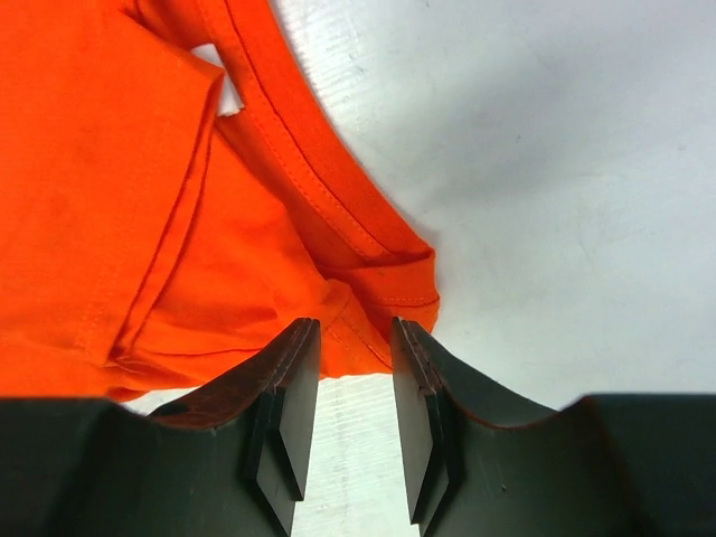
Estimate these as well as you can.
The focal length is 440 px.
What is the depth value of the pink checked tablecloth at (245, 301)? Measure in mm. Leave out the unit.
not in frame
Point to the orange t-shirt.
(123, 203)
